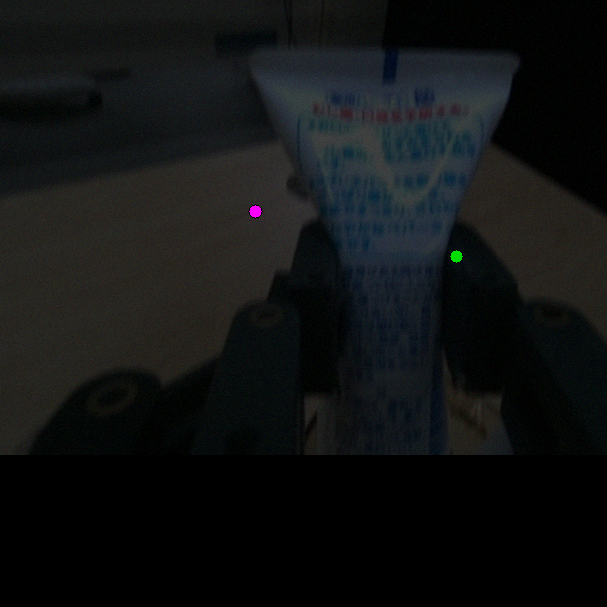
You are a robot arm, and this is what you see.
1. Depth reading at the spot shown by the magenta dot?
approximately 356 mm
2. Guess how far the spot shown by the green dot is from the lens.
approximately 85 mm
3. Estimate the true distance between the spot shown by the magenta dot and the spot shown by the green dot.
approximately 281 mm
